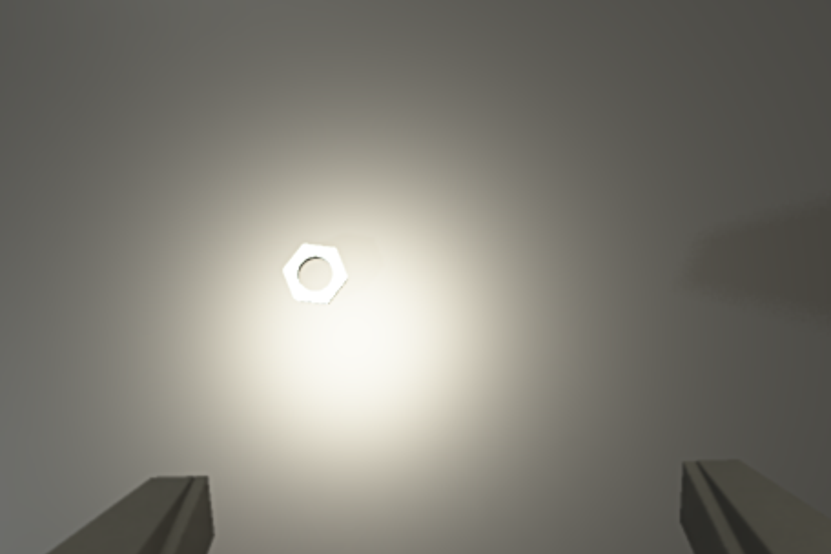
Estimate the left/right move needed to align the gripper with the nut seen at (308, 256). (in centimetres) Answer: Left by 3 centimetres
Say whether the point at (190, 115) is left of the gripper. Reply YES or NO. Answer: YES
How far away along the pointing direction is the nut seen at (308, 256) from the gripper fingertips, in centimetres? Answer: 9 centimetres
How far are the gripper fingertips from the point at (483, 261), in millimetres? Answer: 95 millimetres
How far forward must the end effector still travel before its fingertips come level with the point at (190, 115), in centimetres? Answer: 10 centimetres
